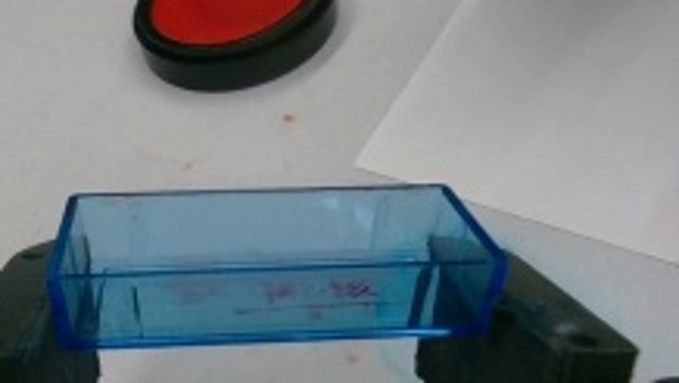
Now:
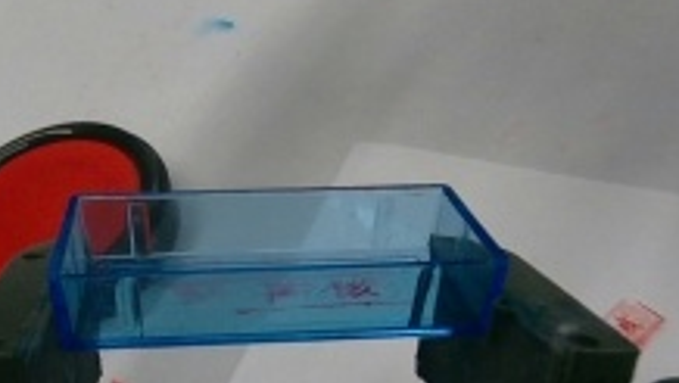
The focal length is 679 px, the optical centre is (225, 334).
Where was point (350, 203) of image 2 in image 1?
moved
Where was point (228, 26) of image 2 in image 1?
out of view
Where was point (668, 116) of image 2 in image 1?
out of view
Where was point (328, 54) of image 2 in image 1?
out of view
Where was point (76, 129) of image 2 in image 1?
out of view
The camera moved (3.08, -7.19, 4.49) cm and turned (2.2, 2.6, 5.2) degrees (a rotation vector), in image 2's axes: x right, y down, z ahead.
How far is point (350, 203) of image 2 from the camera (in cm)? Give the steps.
Same point in image 1: it moved, so can't triangulate
Estimated depth ≈ 8.7 cm
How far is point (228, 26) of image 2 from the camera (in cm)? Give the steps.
Same point in image 1: out of view, so can't triangulate
Estimated depth ≈ 23.2 cm
